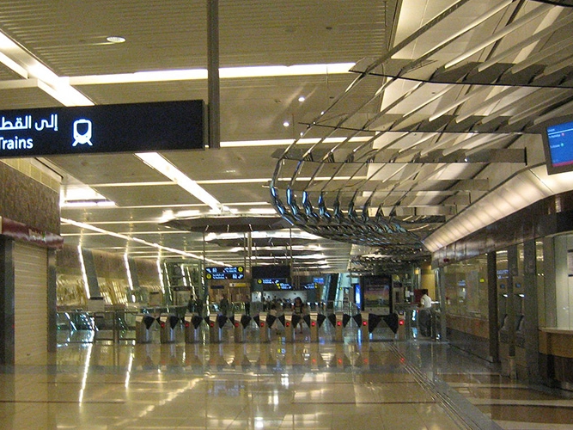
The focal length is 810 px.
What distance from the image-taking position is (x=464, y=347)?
18080mm

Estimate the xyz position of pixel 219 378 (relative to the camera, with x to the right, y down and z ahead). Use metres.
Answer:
(-1.03, 2.52, 12.45)

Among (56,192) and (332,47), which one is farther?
(56,192)

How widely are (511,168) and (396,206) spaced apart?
380 centimetres

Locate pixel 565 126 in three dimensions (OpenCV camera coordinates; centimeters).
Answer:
(293, -93, 876)

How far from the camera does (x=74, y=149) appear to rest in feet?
20.9

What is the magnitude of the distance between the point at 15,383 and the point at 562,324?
25.6 ft

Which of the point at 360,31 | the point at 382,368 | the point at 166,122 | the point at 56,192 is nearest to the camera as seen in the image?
the point at 166,122

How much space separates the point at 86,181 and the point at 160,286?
3204cm

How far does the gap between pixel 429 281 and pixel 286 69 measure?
38.1 m

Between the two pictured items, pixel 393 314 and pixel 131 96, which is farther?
pixel 393 314

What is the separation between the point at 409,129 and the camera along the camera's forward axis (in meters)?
8.53

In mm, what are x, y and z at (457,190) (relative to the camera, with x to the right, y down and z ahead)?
(2929, -420, 14160)

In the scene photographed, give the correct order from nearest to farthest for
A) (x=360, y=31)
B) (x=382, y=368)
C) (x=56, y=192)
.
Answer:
(x=360, y=31) < (x=382, y=368) < (x=56, y=192)

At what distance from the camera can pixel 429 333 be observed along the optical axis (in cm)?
2412

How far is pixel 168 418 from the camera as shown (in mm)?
8508

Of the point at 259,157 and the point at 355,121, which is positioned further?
the point at 259,157

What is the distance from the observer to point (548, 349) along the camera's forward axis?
38.2 ft

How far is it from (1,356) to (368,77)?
885 cm

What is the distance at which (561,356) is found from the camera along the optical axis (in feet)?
37.0

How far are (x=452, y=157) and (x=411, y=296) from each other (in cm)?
2626

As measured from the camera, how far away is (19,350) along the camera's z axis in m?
15.7

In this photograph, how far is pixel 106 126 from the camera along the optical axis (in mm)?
6345
